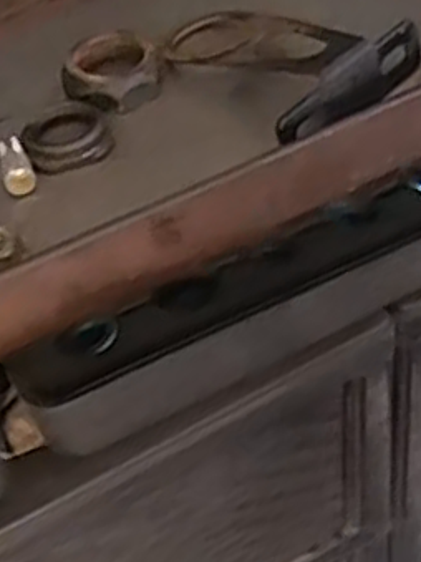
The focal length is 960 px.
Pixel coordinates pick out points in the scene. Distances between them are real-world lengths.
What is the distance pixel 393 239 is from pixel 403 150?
8.2 centimetres

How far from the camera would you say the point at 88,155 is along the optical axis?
293mm

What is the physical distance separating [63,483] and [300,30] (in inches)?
7.26

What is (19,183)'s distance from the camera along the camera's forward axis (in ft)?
0.936

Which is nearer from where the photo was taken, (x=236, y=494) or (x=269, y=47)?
(x=269, y=47)

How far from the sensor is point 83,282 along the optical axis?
25.0 cm

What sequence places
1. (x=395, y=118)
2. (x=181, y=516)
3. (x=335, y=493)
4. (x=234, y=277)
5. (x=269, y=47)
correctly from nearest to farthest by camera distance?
(x=395, y=118) → (x=269, y=47) → (x=234, y=277) → (x=181, y=516) → (x=335, y=493)

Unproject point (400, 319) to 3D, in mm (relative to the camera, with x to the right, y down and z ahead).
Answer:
(78, 16, 393)

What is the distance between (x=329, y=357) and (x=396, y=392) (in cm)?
5.6

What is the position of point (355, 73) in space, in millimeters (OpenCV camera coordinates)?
(43, -61, 282)

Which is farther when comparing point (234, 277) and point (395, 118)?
point (234, 277)

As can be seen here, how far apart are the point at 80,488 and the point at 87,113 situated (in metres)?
0.146

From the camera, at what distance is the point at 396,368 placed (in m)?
0.417

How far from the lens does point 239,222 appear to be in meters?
0.264

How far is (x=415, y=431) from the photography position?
462mm

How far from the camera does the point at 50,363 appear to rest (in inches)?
13.25

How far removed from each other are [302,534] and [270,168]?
26.5 centimetres

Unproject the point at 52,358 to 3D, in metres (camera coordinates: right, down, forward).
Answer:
(-0.054, 0.027, 0.338)

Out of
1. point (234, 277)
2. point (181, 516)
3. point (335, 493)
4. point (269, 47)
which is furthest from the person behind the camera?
point (335, 493)

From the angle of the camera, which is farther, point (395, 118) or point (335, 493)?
point (335, 493)

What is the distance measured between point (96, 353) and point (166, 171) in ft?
0.285

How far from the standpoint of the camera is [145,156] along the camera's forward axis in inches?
11.44

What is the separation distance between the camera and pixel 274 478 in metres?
0.428
